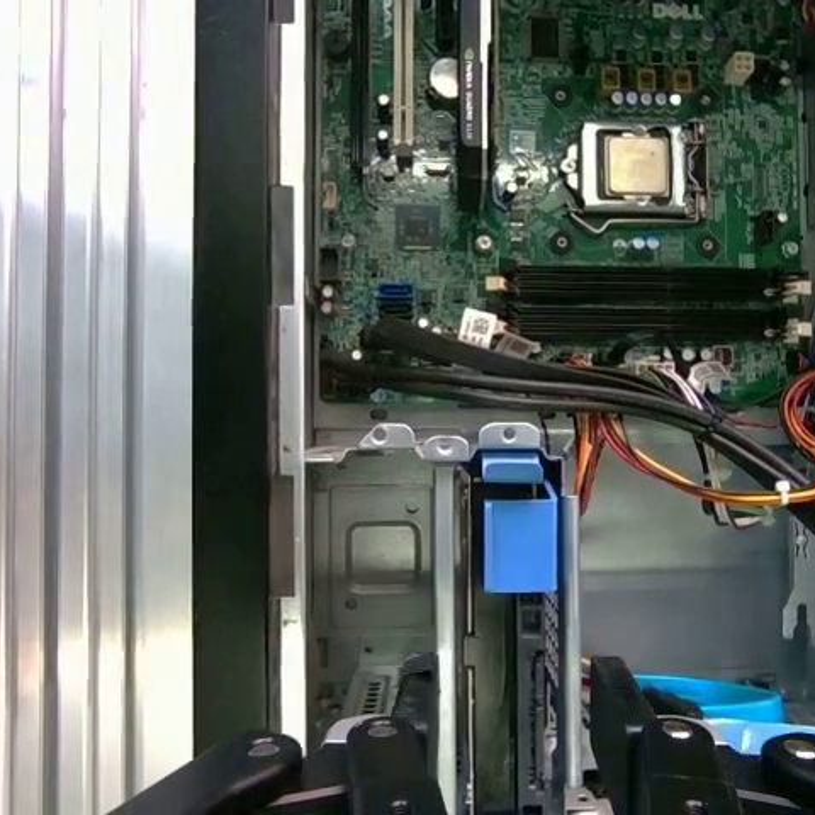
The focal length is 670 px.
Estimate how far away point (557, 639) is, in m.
0.201
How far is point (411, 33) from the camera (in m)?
0.325
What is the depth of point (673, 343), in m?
0.320
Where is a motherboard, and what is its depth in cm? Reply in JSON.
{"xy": [557, 179], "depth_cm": 33.8}
